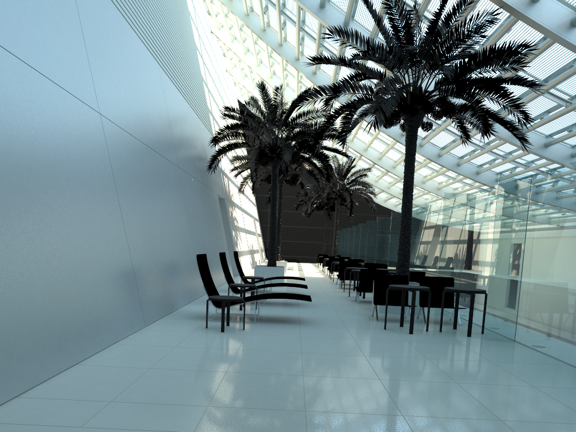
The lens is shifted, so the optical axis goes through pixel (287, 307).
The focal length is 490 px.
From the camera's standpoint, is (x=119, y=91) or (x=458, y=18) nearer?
(x=119, y=91)

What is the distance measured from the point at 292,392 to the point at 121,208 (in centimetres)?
455

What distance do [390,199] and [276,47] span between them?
18.8 meters

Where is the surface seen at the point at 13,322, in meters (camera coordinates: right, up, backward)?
(-2.40, -0.13, -4.29)

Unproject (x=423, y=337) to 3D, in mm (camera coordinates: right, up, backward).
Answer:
(2196, -486, -7961)

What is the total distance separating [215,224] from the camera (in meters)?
16.7

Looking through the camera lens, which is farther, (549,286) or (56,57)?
(549,286)

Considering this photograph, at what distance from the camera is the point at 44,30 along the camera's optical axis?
5923 millimetres

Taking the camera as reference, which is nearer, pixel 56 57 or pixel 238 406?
pixel 238 406

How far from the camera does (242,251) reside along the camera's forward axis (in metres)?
23.6

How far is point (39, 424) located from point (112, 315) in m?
3.04

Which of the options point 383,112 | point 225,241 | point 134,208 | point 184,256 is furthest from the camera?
point 225,241

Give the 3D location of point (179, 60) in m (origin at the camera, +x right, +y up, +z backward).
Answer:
(-3.37, 7.64, -15.18)

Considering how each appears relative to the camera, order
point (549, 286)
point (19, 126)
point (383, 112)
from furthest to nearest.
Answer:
point (383, 112)
point (549, 286)
point (19, 126)

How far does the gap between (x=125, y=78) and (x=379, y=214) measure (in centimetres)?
3381

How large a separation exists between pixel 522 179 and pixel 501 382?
3.87 meters

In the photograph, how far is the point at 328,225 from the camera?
41.1 m

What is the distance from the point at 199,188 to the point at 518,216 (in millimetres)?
9724

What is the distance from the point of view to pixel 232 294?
1326cm

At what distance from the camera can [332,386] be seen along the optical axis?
4.91 meters

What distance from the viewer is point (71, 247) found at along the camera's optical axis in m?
5.63

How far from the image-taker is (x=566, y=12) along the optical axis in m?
9.99

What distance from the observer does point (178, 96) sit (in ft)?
46.0
